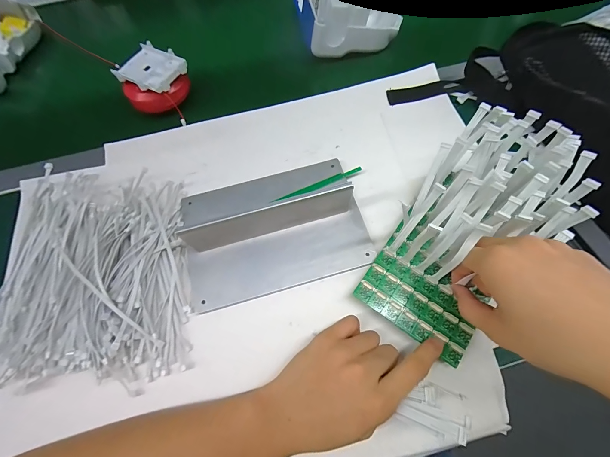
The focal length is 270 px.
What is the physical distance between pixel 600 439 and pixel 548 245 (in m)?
0.739

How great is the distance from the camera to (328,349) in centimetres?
22.9

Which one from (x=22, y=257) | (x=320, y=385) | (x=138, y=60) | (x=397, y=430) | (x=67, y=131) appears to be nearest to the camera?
(x=320, y=385)

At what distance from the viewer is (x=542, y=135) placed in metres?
0.245

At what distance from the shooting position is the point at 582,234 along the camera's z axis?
283 mm

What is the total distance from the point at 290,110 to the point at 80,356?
35.4 centimetres

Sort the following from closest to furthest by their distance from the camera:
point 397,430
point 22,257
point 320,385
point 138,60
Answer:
point 320,385 → point 397,430 → point 22,257 → point 138,60

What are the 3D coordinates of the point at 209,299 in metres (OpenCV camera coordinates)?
(-0.100, 0.075, 0.285)

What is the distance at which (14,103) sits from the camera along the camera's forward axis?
1.532 ft

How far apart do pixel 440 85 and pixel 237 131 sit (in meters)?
0.296

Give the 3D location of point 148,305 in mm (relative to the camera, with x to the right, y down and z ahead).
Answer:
(-162, 80, 280)

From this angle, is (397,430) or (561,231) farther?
(397,430)

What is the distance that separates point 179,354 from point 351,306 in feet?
0.594

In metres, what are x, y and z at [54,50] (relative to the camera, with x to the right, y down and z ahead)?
(-0.478, -0.339, 0.517)

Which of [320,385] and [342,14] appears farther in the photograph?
[342,14]

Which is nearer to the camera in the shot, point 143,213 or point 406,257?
point 406,257

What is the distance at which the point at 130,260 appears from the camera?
11.14 inches

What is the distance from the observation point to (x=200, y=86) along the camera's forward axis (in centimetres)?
79.9

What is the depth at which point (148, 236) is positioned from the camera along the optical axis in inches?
11.63

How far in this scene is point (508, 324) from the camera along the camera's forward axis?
0.184 m

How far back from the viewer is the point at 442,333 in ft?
0.843

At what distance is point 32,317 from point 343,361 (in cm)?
30.3

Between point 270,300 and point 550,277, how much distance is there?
0.229 metres
